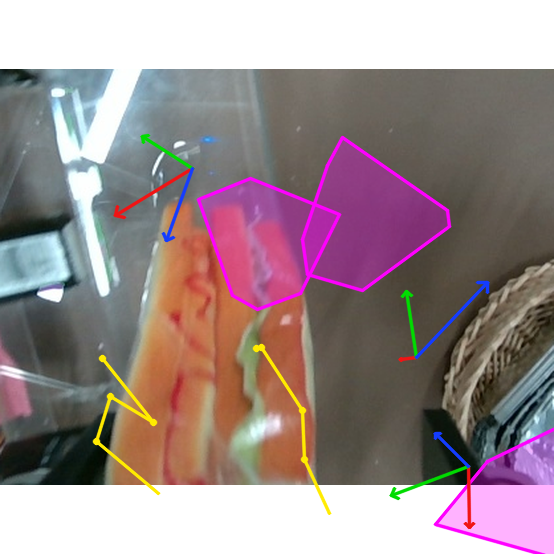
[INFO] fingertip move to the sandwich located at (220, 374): left 1.4 cm, up 2.0 cm, back 1.8 cm
